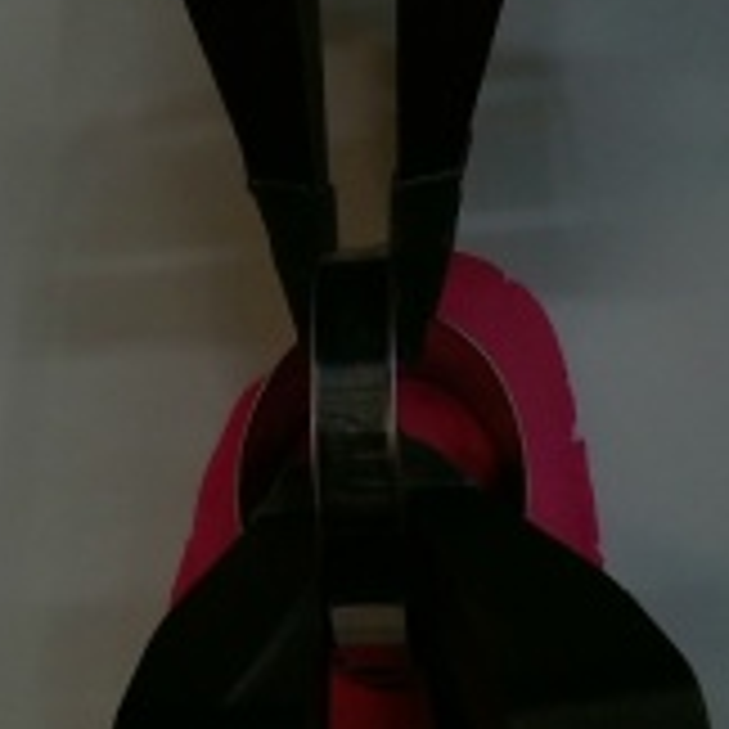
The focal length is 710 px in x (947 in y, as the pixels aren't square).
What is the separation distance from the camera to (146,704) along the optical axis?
7.2cm

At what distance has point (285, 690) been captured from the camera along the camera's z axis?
0.247 ft

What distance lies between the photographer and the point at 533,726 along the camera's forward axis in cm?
7.1

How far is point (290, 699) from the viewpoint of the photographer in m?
0.07

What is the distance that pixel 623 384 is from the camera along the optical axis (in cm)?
15.8
